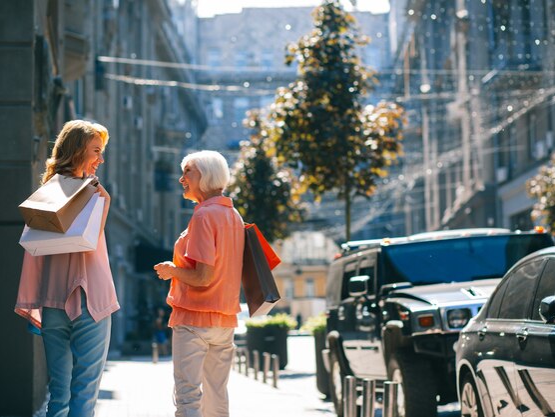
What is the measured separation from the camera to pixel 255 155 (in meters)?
33.5

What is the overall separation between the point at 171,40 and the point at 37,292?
178 feet

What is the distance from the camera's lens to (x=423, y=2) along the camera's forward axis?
58.4 m

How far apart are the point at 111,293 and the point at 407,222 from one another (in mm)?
72227

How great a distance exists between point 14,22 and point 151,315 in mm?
31342

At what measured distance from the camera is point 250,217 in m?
33.6

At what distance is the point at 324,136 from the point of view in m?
21.9

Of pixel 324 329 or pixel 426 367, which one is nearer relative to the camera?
pixel 426 367

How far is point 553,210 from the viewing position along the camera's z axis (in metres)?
25.6

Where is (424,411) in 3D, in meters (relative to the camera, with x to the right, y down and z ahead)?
(1.33, 1.84, 10.70)

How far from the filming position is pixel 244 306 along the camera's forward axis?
51.4 m

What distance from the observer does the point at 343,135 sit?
2200 cm

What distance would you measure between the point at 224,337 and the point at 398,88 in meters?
60.7

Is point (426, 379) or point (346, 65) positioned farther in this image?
point (346, 65)

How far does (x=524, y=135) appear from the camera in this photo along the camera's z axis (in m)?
42.5

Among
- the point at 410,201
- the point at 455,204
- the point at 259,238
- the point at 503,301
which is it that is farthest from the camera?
the point at 410,201

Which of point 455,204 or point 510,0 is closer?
point 510,0

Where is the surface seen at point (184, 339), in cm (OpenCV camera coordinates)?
(-53, 75, 673)

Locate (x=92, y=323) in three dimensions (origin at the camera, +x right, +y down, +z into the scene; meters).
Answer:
(-0.96, 0.60, 6.14)

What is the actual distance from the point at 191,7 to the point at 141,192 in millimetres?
29565

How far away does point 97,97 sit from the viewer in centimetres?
3588

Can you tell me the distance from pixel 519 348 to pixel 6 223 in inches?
206

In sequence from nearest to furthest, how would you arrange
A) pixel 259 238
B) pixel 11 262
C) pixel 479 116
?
pixel 259 238
pixel 11 262
pixel 479 116
